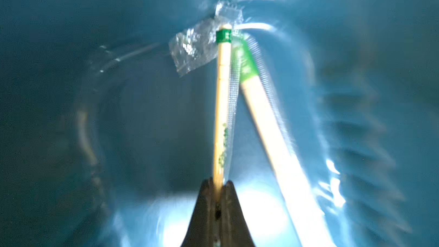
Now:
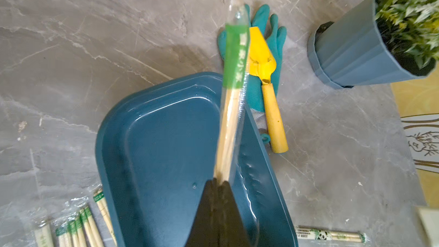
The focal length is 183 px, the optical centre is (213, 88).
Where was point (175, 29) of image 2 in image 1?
out of view
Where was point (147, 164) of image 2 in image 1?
[153, 172]
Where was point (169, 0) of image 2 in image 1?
out of view
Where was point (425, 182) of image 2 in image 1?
out of view
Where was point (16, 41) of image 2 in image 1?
out of view
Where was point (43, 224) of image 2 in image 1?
out of view
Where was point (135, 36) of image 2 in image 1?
out of view
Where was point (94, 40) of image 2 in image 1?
out of view
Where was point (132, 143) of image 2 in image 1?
[118, 131]
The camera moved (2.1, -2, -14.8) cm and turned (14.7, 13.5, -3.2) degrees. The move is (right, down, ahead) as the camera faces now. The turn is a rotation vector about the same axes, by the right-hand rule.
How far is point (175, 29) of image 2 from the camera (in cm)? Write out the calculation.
Same point in image 1: out of view, so can't triangulate
Estimated depth ≈ 28.4 cm
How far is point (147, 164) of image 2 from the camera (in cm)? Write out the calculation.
Same point in image 1: (153, 172)
Lens distortion: small, but non-square pixels can throw off triangulation
Estimated depth ≈ 23.0 cm
